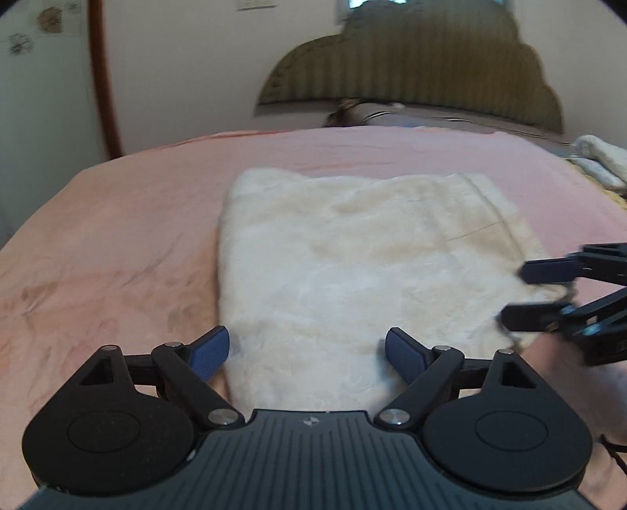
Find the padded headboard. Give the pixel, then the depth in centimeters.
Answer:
(x=410, y=67), 114 cm
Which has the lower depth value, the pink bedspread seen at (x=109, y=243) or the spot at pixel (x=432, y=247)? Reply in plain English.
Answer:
Looks like the spot at pixel (x=432, y=247).
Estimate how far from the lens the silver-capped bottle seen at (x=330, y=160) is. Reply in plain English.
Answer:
I can't find the silver-capped bottle in this picture.
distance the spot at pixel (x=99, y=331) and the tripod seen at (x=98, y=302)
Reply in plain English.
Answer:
The camera can't see the tripod from here.
